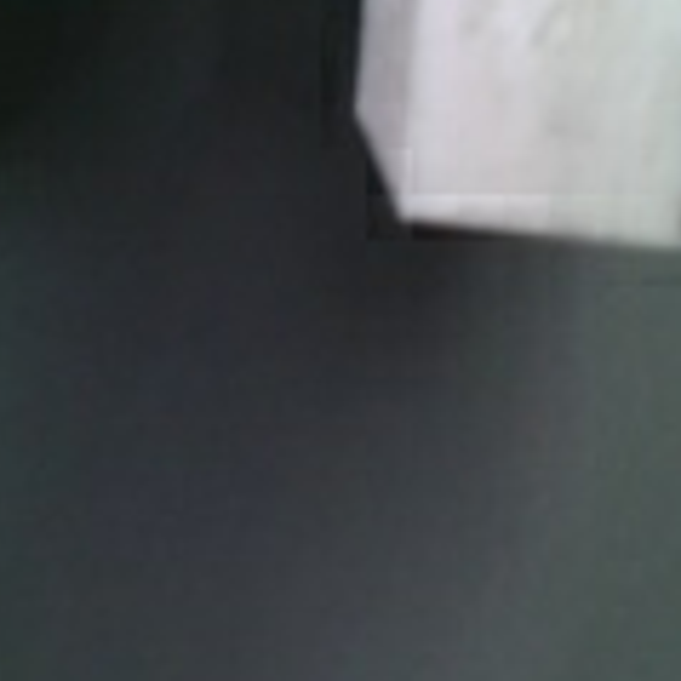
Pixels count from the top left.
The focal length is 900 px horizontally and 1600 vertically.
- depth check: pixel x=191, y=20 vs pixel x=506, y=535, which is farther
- pixel x=506, y=535
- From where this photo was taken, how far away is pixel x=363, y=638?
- around 13.5 centimeters
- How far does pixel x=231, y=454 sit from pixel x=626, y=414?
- around 5.7 centimeters
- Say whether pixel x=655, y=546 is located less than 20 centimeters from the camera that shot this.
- yes
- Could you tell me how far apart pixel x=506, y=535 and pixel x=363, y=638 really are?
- around 2.3 centimeters
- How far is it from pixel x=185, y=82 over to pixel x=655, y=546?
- around 7.9 centimeters
